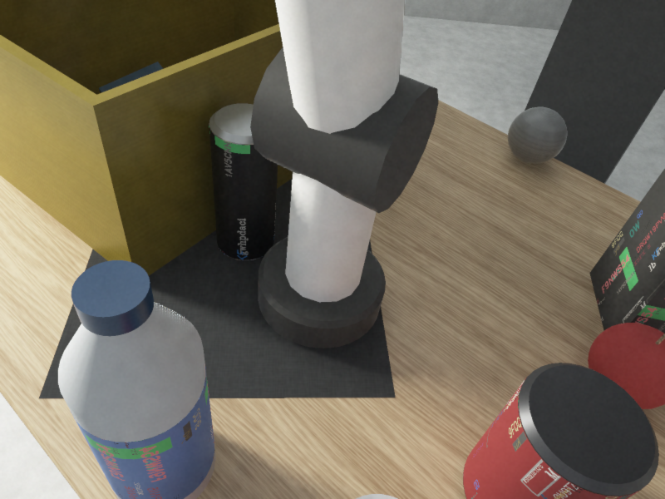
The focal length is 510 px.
Question: I'm trying to figure out if the ball @ x=537, y=135 or the can @ x=564, y=441 is closer to the camera. Which?
Answer: Looks like the can.

Question: Report the point-to-point distance between the ball @ x=537, y=135 and the surface at x=575, y=413. Answer in m. Round it.
Answer: Best guess: 0.40m.

Question: What's nearer the camera in this picture, the bottle @ x=138, y=387 or the surface at x=416, y=358?
Answer: The bottle @ x=138, y=387 sits closer.

Question: Which is the more distant of the surface at x=69, y=180 and the surface at x=407, y=65?
Answer: It's the surface at x=407, y=65.

Question: i need the depth for the surface at x=540, y=482
Answer in m. Round it.
Answer: About 0.27m from the camera.

